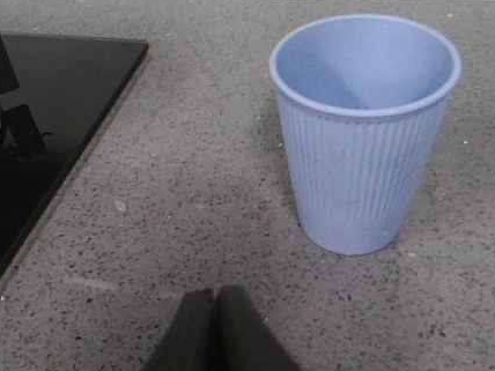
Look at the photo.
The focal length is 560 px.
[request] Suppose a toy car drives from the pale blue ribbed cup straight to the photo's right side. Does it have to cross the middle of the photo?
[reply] no
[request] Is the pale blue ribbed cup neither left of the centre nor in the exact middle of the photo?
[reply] yes
